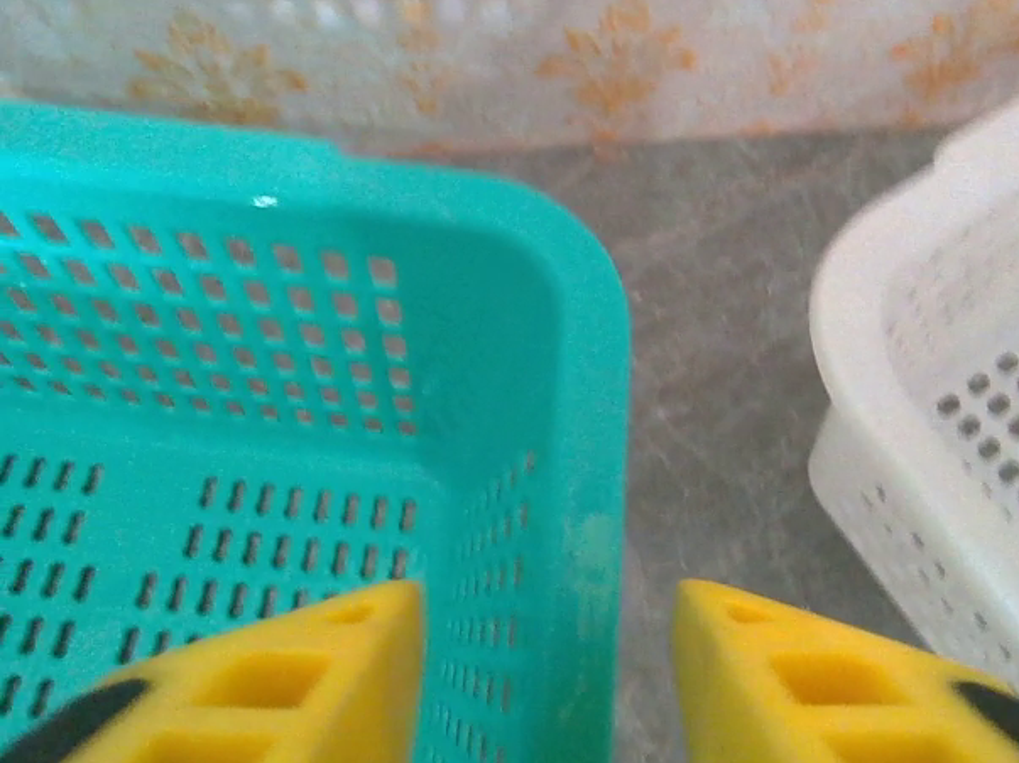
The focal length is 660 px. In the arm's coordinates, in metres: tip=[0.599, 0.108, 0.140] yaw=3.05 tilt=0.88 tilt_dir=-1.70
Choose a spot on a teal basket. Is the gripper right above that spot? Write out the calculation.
Teal basket: pixel (583, 470)
Spot straight below the gripper: (546, 616)
Error right in the picture ≈ 0.007 m
Error up in the picture ≈ 0.024 m
Picture right, in the arm's axes = (cos(yaw), sin(yaw)) = (cos(3.05), sin(3.05)) = (-0.996, 0.091)
Picture up, in the arm's axes = (-sin(yaw), cos(yaw)) = (-0.091, -0.996)
Move = error right × picture right + error up × picture up = 0.007 × (-0.996, 0.091) + 0.024 × (-0.091, -0.996) = (-0.009, -0.023) m
Goal = tip + move = (0.599, 0.108) + (-0.009, -0.023) = (0.590, 0.085) m
Distance to move = √((-0.009)² + (-0.023)²) = 0.025 m
Lined up (within 0.02 m)? 0.025 ≥ 0.02, so no
